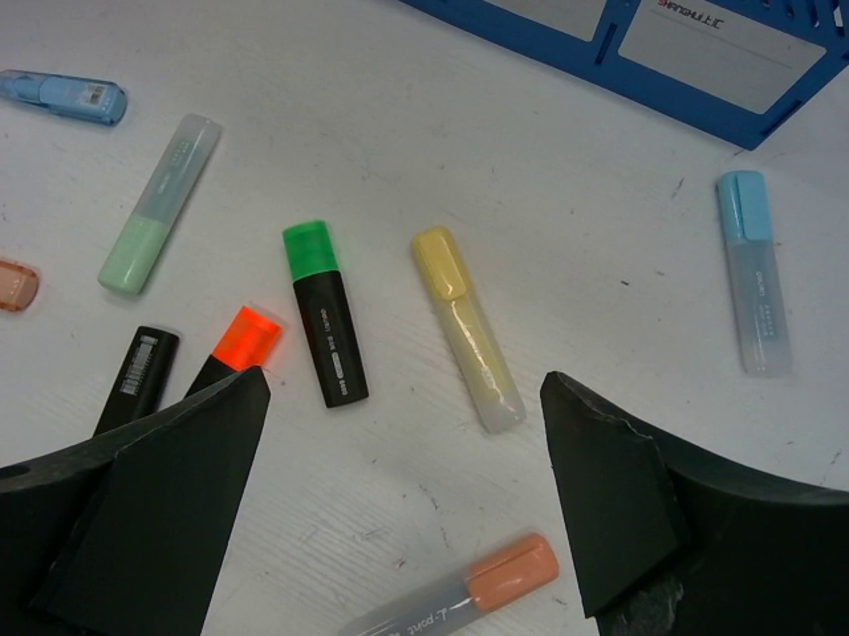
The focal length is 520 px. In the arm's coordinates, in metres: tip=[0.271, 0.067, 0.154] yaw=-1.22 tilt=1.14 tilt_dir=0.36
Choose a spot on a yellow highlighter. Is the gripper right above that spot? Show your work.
Yellow highlighter: at (463, 329)
Spot straight below the gripper: (420, 420)
Gap right in the image ~ 0.024 m
Gap up in the image ~ 0.047 m
Image right, in the arm's axes = (cos(yaw), sin(yaw)) = (cos(-1.22), sin(-1.22)) = (0.344, -0.939)
Image up, in the arm's axes = (-sin(yaw), cos(yaw)) = (0.939, 0.344)
Move = gap right * image right + gap up * image up = 0.024 * (0.344, -0.939) + 0.047 * (0.939, 0.344) = (0.052, -0.006) m
Goal = tip + move = (0.271, 0.067) + (0.052, -0.006) = (0.323, 0.061) m
Length of the move = sqrt(0.052**2 + (-0.006)**2) = 0.052 m
Lined up (within 0.02 m)? 0.052 >= 0.02, so no
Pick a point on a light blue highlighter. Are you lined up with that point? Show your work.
Light blue highlighter: at (756, 272)
Spot straight below the gripper: (420, 420)
Gap right in the image ~ 0.184 m
Gap up in the image ~ 0.078 m
Image right, in the arm's axes = (cos(yaw), sin(yaw)) = (cos(-1.22), sin(-1.22)) = (0.344, -0.939)
Image up, in the arm's axes = (-sin(yaw), cos(yaw)) = (0.939, 0.344)
Move = gap right * image right + gap up * image up = 0.184 * (0.344, -0.939) + 0.078 * (0.939, 0.344) = (0.137, -0.146) m
Goal = tip + move = (0.271, 0.067) + (0.137, -0.146) = (0.408, -0.079) m
Length of the move = sqrt(0.137**2 + (-0.146)**2) = 0.200 m
Lined up (within 0.02 m)? 0.200 >= 0.02, so no
